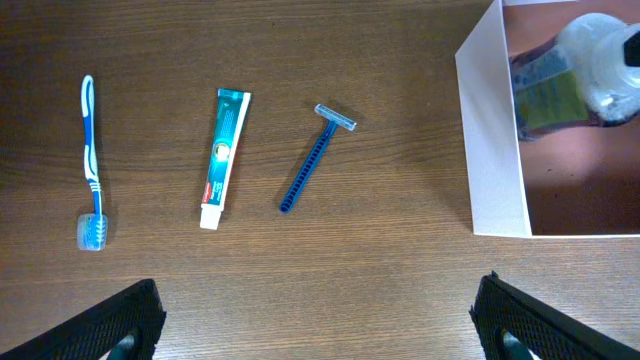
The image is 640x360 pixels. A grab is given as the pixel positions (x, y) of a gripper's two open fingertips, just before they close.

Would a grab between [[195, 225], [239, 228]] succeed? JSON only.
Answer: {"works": false, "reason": "off_balance"}

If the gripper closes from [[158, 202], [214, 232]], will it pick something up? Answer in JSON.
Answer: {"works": false, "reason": "off_balance"}

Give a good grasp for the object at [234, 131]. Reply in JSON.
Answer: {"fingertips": [[206, 155], [247, 156]]}

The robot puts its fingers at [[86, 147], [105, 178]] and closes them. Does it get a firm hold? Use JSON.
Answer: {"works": false, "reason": "slips"}

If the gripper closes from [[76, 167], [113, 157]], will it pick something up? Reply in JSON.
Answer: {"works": true}

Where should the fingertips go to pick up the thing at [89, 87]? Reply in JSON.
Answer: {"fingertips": [[82, 162], [109, 160]]}

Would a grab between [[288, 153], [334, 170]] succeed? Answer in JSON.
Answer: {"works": true}

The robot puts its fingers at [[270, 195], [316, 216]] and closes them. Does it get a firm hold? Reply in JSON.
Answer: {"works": false, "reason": "off_balance"}

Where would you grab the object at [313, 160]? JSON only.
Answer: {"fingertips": [[314, 192], [342, 111]]}

